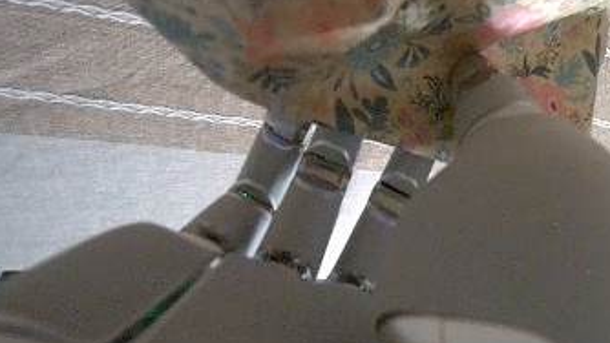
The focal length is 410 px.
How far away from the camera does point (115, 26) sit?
52.4 cm

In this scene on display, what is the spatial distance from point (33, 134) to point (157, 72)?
17.3cm

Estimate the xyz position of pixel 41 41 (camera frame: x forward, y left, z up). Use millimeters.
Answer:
(534, 274, 130)

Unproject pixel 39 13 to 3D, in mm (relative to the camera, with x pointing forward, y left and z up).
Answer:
(516, 266, 152)

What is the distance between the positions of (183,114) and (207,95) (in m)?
0.041

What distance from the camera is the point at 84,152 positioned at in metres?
0.621

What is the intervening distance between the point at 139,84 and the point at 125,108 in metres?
0.038

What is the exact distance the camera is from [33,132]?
60.1cm

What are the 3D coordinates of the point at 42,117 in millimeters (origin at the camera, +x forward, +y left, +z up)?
(589, 302, 59)

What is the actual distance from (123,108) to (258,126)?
0.159m

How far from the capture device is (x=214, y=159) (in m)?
0.636

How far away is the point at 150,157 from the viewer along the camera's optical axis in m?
0.630

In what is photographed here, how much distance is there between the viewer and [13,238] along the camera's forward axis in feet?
2.293

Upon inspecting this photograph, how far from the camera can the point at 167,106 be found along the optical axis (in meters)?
0.584

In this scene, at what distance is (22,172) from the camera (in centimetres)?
63.6

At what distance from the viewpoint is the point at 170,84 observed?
56.7 centimetres
